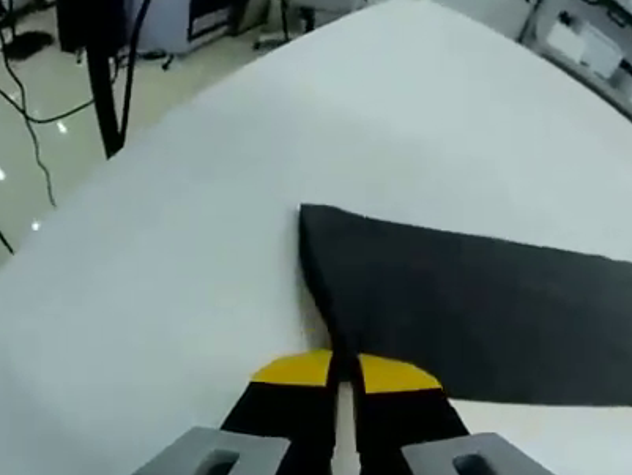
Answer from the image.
[INFO] nearer of pixel (396, 5) and pixel (470, 466): pixel (470, 466)
[INFO] measured depth of pixel (460, 10) (millimeters): 1890
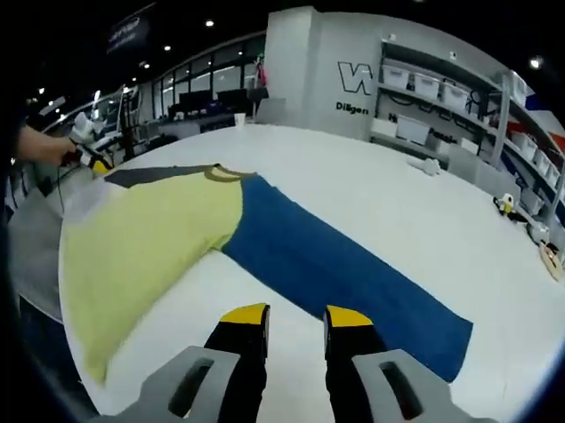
[INFO] nearer of pixel (265, 99) and pixel (253, 269): pixel (253, 269)
[INFO] measured depth of pixel (350, 247) (millimeters): 232
